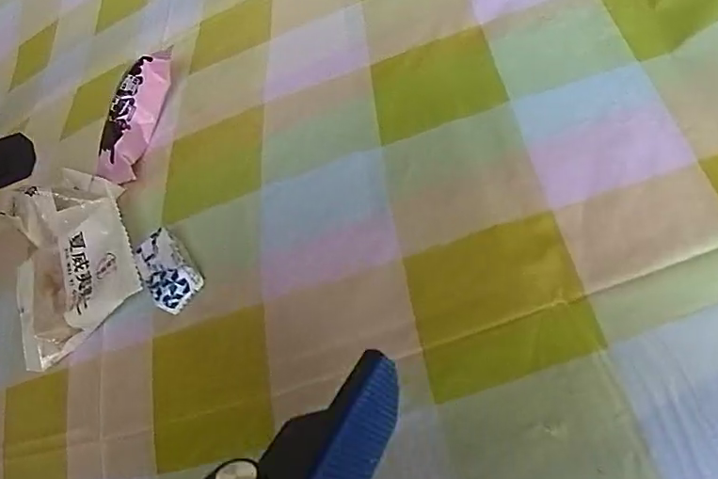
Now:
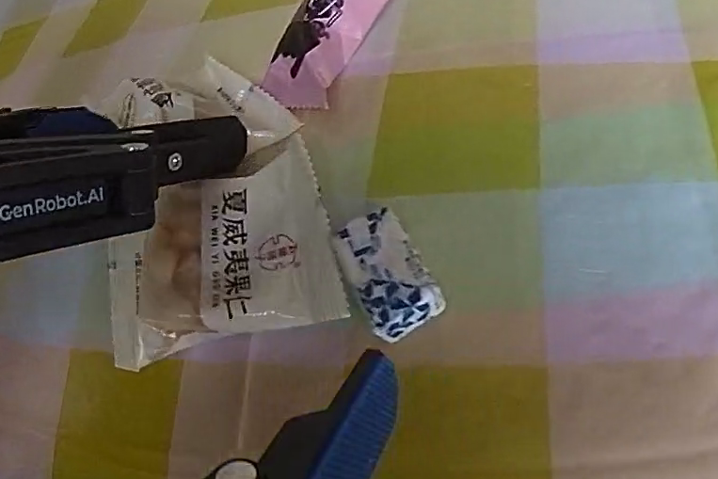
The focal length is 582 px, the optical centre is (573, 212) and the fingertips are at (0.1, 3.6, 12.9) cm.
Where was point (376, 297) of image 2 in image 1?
[155, 282]
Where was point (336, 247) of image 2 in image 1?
[135, 258]
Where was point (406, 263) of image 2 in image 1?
[171, 257]
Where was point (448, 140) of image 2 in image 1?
[207, 174]
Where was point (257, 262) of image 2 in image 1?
[95, 276]
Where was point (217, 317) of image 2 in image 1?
[73, 316]
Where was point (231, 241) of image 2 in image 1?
[79, 267]
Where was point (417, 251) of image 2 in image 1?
[178, 248]
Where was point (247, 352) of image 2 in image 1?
[102, 345]
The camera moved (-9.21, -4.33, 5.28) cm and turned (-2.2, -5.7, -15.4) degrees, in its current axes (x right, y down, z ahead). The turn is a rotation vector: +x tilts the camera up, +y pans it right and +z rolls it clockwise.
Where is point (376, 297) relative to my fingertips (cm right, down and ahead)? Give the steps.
In image 1: (155, 282)
Lens distortion: too large to triangulate
Depth by eye ≈ 14.3 cm
Right of the camera ≈ -5.1 cm
Down from the camera ≈ 2.2 cm
From the fingertips = (right, down, depth) - fingertips = (-5.1, 2.2, 14.3) - (0.1, 3.6, 12.9) = (-5.2, -1.4, 1.4) cm
If I closed now, would that point be between the fingertips? no
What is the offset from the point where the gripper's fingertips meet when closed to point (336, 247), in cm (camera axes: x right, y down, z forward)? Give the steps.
In image 1: (135, 258)
Lens distortion: too large to triangulate
Depth by eye ≈ 15.2 cm
Right of the camera ≈ -6.6 cm
Down from the camera ≈ 1.0 cm
From the fingertips = (right, down, depth) - fingertips = (-6.6, 1.0, 15.2) - (0.1, 3.6, 12.9) = (-6.7, -2.6, 2.3) cm
If I closed now, would that point be between the fingertips? no
